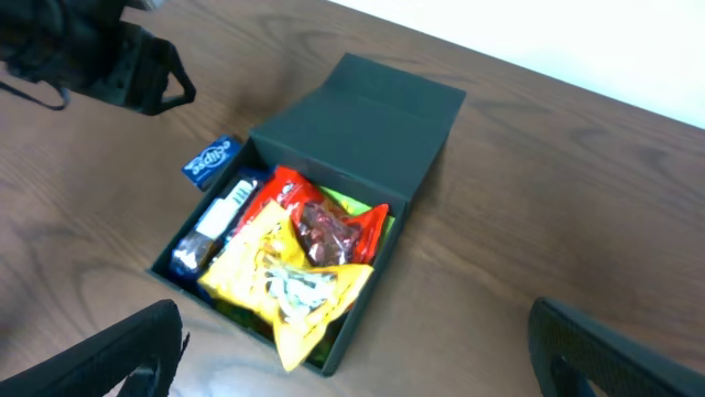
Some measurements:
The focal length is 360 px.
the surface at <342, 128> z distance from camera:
45.7 cm.
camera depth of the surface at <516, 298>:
39.3 cm.
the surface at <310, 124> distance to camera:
45.2 cm.
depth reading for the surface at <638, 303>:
38.5 cm.
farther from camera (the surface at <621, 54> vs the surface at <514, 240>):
The surface at <621, 54>.
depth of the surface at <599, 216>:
43.2 cm.
